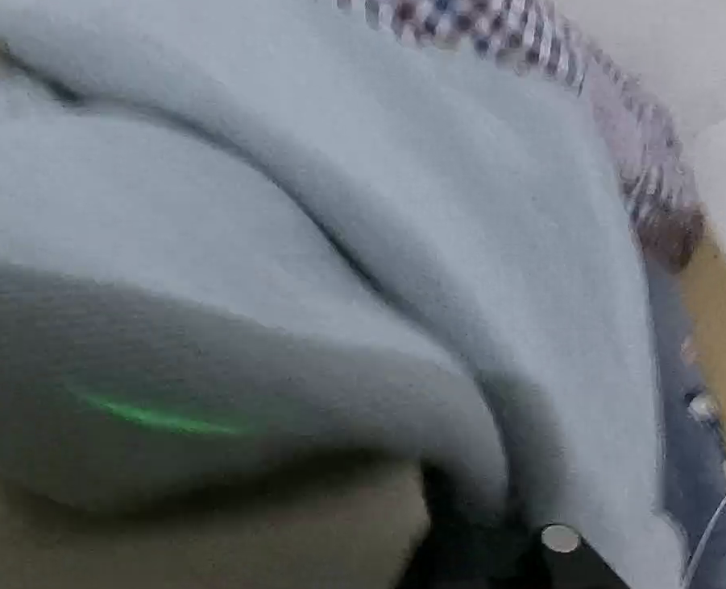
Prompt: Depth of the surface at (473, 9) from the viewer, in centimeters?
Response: Approx. 68.9 cm.

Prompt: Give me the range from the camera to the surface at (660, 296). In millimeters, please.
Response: Approx. 1050 mm.

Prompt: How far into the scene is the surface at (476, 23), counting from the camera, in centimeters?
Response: Approx. 70.7 cm.

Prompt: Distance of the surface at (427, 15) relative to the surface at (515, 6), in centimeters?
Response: Approx. 17.0 cm.

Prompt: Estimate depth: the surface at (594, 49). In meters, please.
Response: Approx. 1.192 m.

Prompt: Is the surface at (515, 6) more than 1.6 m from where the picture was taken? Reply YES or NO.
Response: NO.

